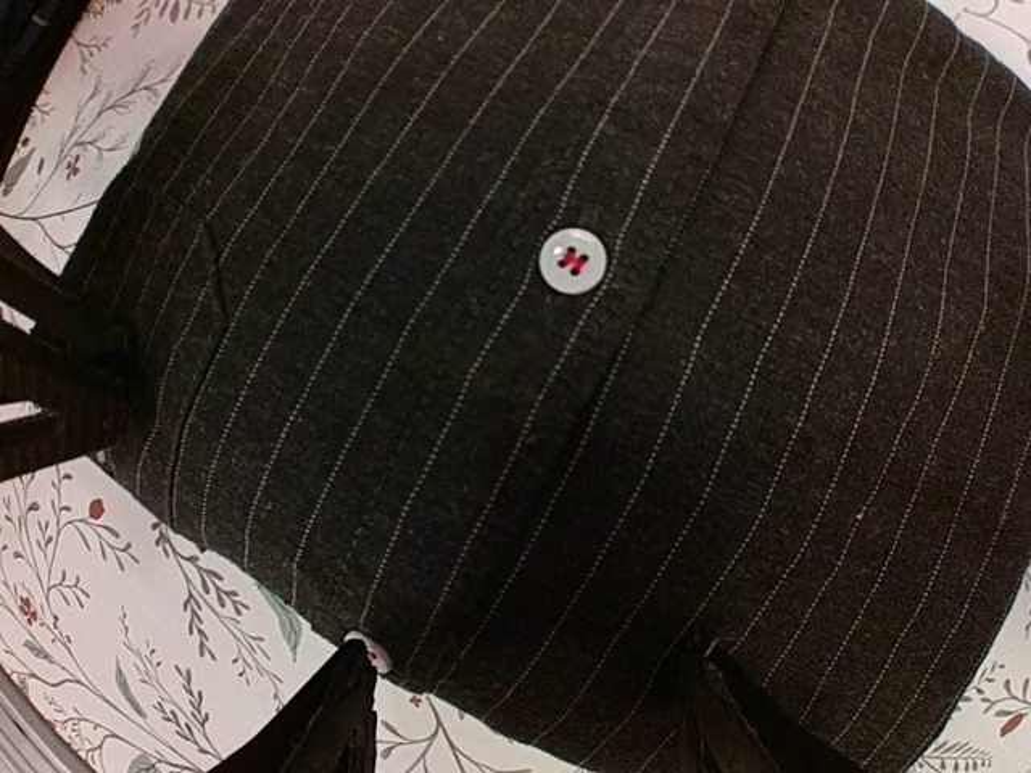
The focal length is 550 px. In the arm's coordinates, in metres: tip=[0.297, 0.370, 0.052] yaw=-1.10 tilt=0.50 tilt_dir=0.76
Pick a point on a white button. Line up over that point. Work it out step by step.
White button: at (574, 261)
Where the gripper would land: (526, 662)
Offset right in the image ≈ 0.010 m
Offset up in the image ≈ 0.073 m
Image right, in the arm's axes = (cos(yaw), sin(yaw)) = (cos(-1.10), sin(-1.10)) = (0.454, -0.891)
Image up, in the arm's axes = (-sin(yaw), cos(yaw)) = (0.891, 0.454)
Move = offset right × image right + offset up × image up = 0.010 × (0.454, -0.891) + 0.073 × (0.891, 0.454) = (0.070, 0.024) m
Target = tip + move = (0.297, 0.370) + (0.070, 0.024) = (0.367, 0.394) m
Distance to move = √(0.070² + 0.024²) = 0.074 m
Lined up already (within 0.02 m)? 0.074 ≥ 0.02, so no
